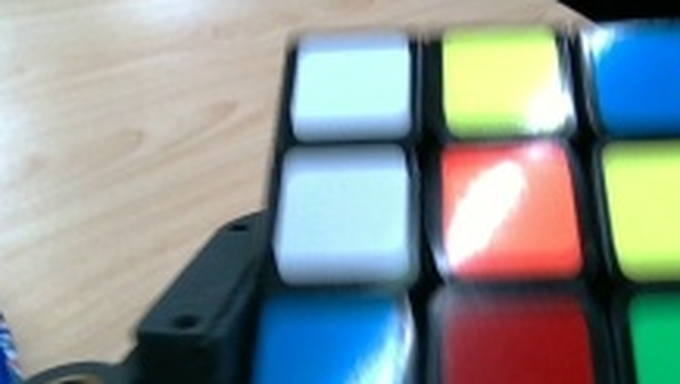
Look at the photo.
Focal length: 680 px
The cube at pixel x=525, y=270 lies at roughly 2.9in from the camera.
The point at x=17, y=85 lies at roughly 12.5in from the camera.
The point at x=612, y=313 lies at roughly 2.7in from the camera.
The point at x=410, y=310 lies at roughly 3.0in from the camera.
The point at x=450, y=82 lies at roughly 3.5in from the camera.
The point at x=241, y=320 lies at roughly 3.1in from the camera.
